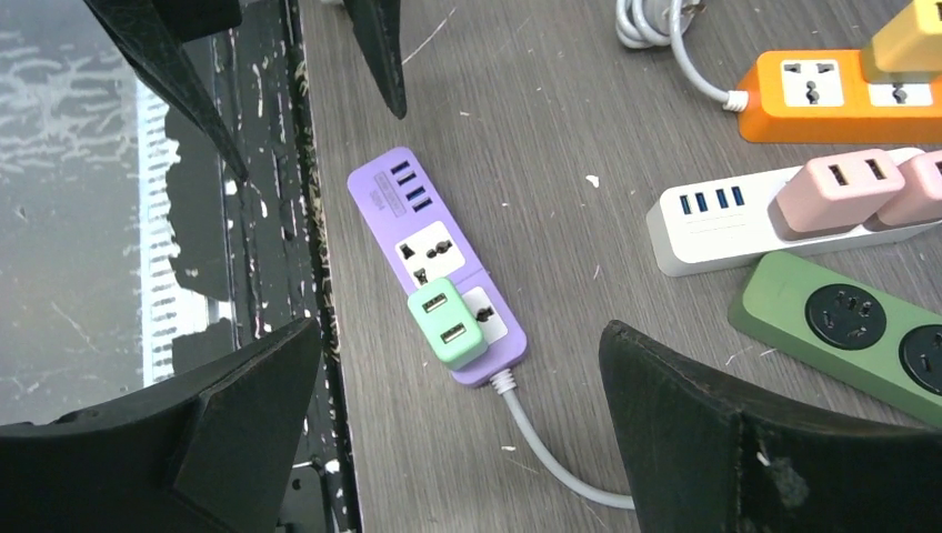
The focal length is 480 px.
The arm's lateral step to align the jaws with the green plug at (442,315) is 0.008 m to the left.
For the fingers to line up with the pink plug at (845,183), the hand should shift 0.190 m to the right.
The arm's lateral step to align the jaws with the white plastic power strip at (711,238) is 0.147 m to the right.
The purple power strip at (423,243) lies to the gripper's left.
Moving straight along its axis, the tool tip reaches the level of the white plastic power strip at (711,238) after 0.111 m.
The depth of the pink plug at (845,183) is 0.233 m.
